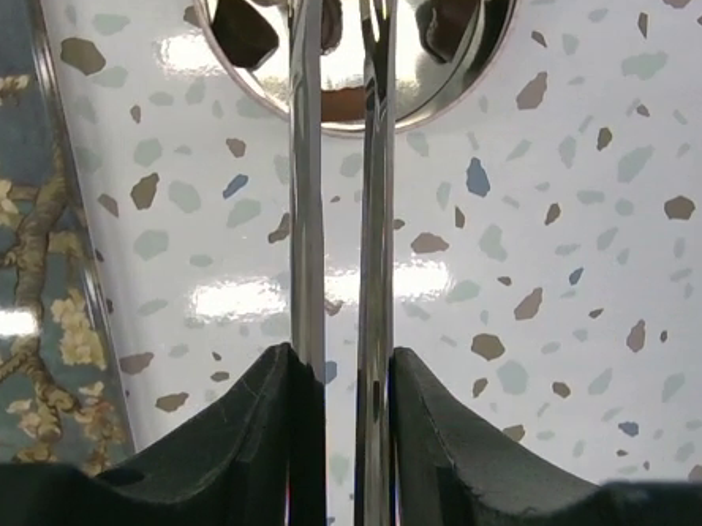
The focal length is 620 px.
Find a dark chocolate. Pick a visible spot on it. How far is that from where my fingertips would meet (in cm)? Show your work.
Where the fingertips would meet: pixel (341, 360), depth ≈ 14.9 cm
Dark chocolate: pixel (245, 38), depth ≈ 28.1 cm
Ahead = object depth − fingertip depth = 28.1 − 14.9 = 13.2 cm
Right of the fingertips ≈ -4.5 cm
Down from the fingertips ≈ -13.0 cm
Total distance = √(ahead² + right² + down²) = √(13.2² + (-4.5)² + (-13.0)²) = 19.1 cm
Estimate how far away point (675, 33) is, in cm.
32.9
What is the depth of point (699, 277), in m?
0.373
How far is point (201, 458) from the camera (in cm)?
8.1
